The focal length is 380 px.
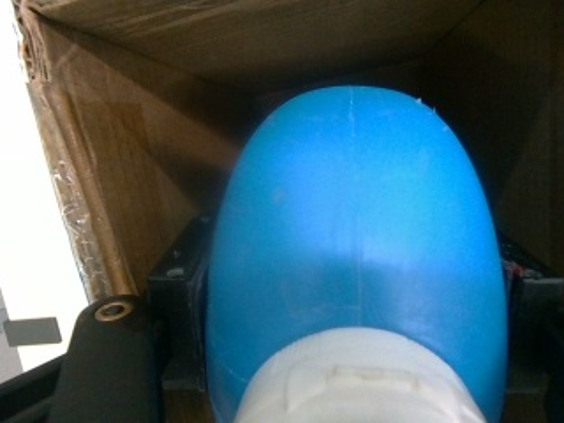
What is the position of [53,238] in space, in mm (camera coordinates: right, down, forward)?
(-163, 20, 280)

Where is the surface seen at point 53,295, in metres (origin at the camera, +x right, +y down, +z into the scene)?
(-0.169, 0.062, 0.289)

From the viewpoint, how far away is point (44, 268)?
286 millimetres

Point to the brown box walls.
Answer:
[126,203]

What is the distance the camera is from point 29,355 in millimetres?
302

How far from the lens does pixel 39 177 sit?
0.897 ft

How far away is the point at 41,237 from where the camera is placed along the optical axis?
281 mm

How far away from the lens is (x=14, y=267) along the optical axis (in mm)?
290

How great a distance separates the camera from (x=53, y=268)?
285mm

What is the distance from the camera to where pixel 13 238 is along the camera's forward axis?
0.937ft

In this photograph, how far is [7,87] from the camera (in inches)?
10.43
